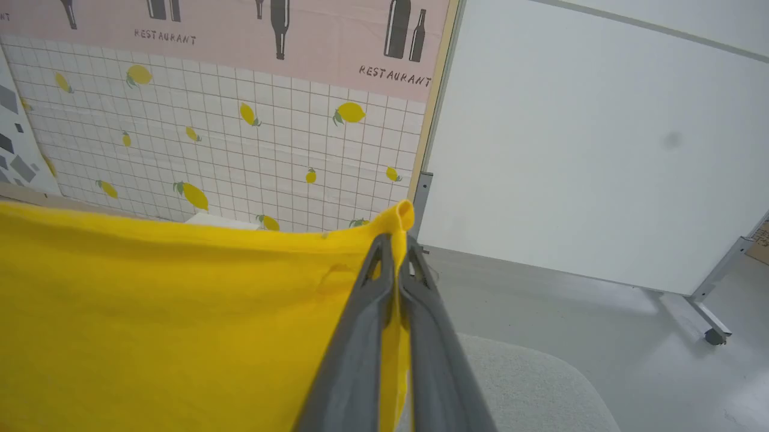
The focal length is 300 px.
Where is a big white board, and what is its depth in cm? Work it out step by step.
Location: (599, 167)
Edge pixels: (580, 274), (630, 26)
Span in pixels = sqrt((630 - 580)^2 + (274 - 26)^2) = 253 px
Actual span ≈ 81.6 cm
Depth = focal length * actual span / span in pixels = 300 * 81.6 / 253 = 96.8 cm
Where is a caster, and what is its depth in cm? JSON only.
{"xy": [714, 338], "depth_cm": 96.3}
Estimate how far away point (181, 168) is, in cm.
91.6
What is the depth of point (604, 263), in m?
1.08
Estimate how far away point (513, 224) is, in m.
1.05
